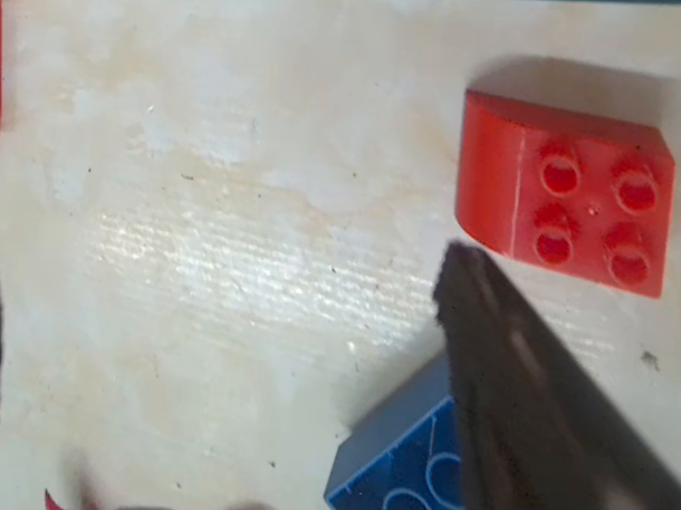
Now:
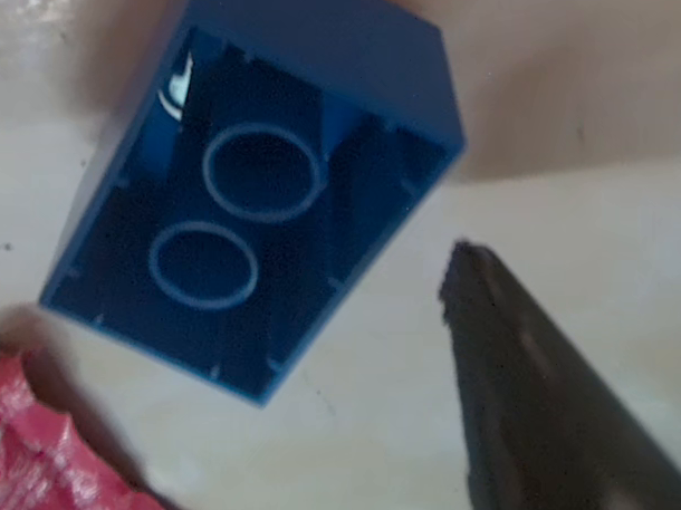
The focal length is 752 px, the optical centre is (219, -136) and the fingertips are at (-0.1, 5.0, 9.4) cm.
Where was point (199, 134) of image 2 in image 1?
[426, 449]
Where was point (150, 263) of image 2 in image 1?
[388, 500]
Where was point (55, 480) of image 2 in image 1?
out of view
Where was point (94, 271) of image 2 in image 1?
[357, 494]
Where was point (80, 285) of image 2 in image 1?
[348, 498]
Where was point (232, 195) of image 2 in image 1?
[435, 486]
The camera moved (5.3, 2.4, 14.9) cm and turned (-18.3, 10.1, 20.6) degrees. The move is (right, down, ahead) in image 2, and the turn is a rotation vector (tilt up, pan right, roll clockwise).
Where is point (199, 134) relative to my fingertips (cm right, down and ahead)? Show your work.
In image 1: (426, 449)
Lens distortion: small, but non-square pixels can throw off triangulation
Estimated depth ≈ 8.7 cm
Right of the camera ≈ -0.2 cm
Down from the camera ≈ 2.9 cm
Offset = (right, down, depth) - fingertips = (-0.2, 2.9, 8.7) - (-0.1, 5.0, 9.4) = (-0.1, -2.1, -0.7) cm
Would closing now pinch that exact spot? no
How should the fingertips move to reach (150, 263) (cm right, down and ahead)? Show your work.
In image 1: (388, 500)
Lens distortion: small, but non-square pixels can throw off triangulation
Estimated depth ≈ 8.8 cm
Right of the camera ≈ -0.8 cm
Down from the camera ≈ 4.4 cm
Offset = (right, down, depth) - fingertips = (-0.8, 4.4, 8.8) - (-0.1, 5.0, 9.4) = (-0.7, -0.6, -0.6) cm
Would closing now pinch that exact spot? yes
